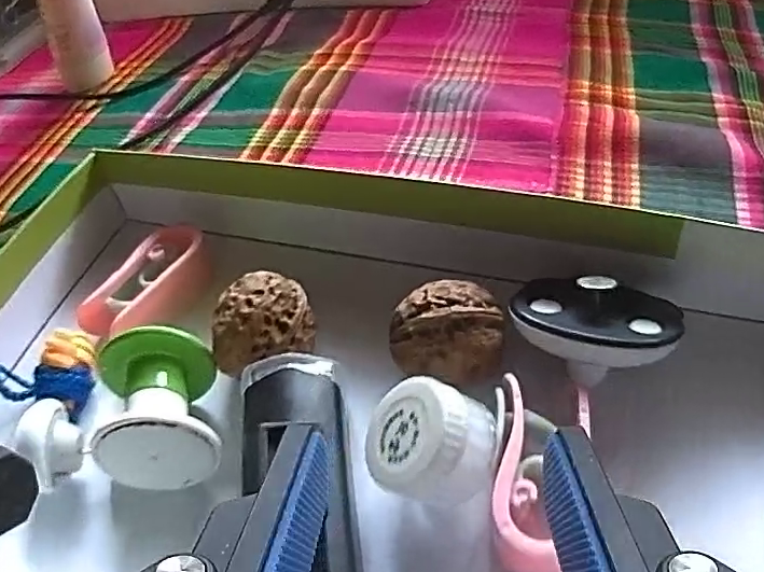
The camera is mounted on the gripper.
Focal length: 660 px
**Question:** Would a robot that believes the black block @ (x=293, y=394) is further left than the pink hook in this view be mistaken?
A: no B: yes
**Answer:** A

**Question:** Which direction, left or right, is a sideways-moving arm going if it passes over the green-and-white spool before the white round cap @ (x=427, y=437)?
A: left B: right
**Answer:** B

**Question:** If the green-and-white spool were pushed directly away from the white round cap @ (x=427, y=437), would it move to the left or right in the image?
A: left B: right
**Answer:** A

